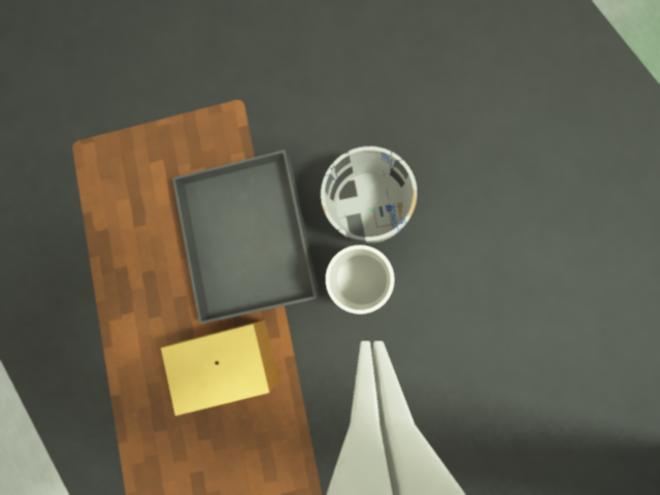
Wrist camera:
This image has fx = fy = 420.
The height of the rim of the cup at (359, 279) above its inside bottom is 8.9cm.
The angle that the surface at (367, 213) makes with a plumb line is 90°.
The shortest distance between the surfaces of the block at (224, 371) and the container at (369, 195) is 15.0cm.
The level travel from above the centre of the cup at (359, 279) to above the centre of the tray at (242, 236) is 16.0cm.
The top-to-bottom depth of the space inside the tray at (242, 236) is 2.8cm.
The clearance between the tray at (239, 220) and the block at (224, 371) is 1.3cm.
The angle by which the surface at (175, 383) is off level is 0°.
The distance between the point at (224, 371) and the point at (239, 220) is 19.6cm.
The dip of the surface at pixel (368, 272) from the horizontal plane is 0°.
